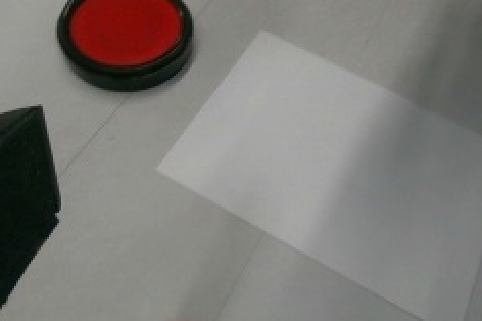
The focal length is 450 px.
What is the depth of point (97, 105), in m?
0.219
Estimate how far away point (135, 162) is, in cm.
20.6
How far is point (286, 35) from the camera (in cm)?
25.1
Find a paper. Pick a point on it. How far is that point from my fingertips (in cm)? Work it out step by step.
Where the fingertips would meet: at (264, 146), depth ≈ 10.8 cm
Paper: at (346, 170), depth ≈ 21.4 cm
Ahead = object depth - fingertip depth = 21.4 - 10.8 = 10.6 cm
Right of the fingertips ≈ 4.4 cm
Down from the fingertips ≈ 0.7 cm
Total distance = √(ahead² + right² + down²) = √(10.6² + 4.4² + 0.7²) = 11.5 cm
